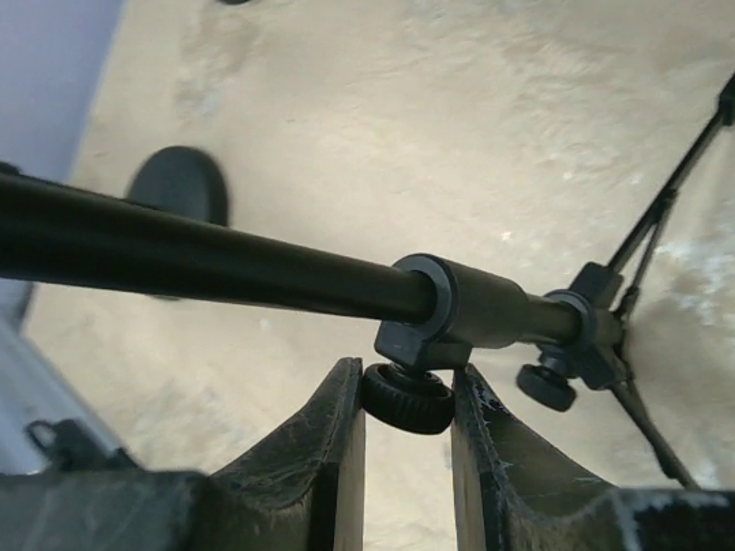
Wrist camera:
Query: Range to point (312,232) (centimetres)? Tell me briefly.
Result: 36 centimeters.
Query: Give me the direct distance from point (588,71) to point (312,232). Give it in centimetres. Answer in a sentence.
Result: That's roughly 17 centimeters.
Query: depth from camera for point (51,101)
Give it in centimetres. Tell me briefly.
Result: About 57 centimeters.
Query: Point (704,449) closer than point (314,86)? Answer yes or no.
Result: yes
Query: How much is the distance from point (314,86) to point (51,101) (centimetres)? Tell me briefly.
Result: 33 centimeters
